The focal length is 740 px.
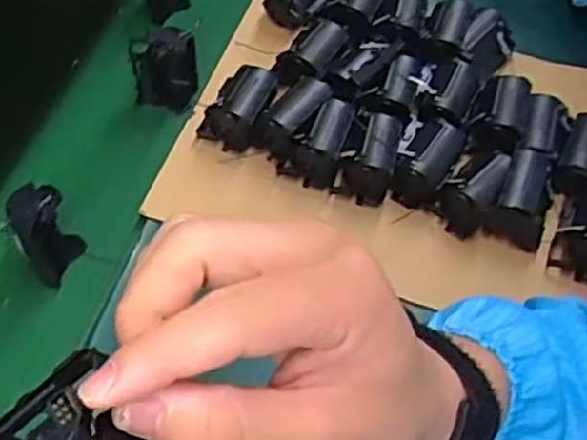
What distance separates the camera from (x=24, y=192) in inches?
20.87

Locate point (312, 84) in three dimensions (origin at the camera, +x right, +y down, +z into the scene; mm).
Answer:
(15, -111, 604)

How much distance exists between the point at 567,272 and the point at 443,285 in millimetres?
94

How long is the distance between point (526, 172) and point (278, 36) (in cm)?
26.6

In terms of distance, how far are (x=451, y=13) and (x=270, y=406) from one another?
1.650 feet

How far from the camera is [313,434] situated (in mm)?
230

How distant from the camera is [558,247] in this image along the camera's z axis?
0.569 metres

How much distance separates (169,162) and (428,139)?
21.0cm

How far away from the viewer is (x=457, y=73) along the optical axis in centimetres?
62.0

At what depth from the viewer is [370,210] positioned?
1.953 ft

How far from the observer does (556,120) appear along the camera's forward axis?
60.3cm

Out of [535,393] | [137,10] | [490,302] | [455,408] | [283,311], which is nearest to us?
[283,311]

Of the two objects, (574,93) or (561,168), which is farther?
(574,93)

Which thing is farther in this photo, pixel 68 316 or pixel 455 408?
pixel 68 316

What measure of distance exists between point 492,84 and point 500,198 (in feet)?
0.380

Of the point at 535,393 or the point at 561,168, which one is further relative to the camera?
the point at 561,168

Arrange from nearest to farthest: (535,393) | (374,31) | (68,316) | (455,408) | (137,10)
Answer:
(455,408) < (535,393) < (68,316) < (374,31) < (137,10)

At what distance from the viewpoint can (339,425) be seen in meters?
0.234

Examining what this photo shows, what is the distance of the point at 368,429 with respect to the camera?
24.1 cm

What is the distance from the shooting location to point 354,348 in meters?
0.232

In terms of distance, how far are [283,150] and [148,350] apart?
1.318 feet

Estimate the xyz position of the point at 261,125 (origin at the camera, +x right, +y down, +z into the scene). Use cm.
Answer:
(-2.6, -7.6, 59.3)

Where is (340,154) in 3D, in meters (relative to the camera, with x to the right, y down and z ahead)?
(0.037, -0.052, 0.585)
